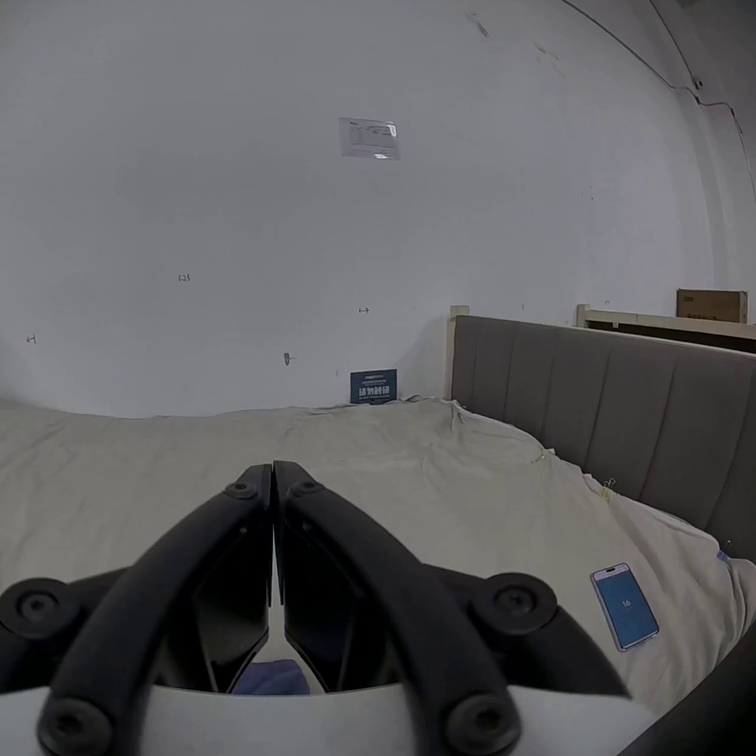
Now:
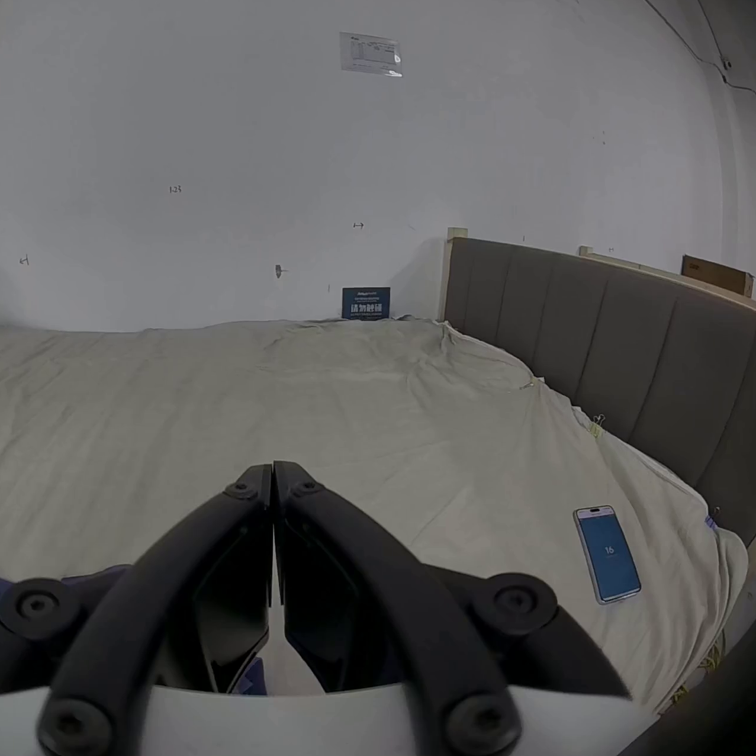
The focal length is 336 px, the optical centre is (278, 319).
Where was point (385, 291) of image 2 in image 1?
[392, 373]
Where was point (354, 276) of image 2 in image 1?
[360, 361]
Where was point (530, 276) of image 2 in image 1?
[534, 352]
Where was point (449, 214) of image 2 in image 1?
[450, 293]
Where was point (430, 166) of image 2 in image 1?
[430, 247]
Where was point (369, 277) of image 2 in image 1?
[375, 361]
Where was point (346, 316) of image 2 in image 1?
[355, 401]
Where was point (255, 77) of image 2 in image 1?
[260, 165]
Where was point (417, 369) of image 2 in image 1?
[430, 453]
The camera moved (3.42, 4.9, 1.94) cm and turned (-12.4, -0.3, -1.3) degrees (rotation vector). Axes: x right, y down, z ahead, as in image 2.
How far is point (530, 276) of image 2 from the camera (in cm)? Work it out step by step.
Match in image 1: (534, 352)
Lens distortion: too large to triangulate
Estimated depth ~ 63.3 cm
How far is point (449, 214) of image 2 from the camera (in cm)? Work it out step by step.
Match in image 1: (450, 293)
Lens distortion: too large to triangulate
Estimated depth ~ 108.0 cm
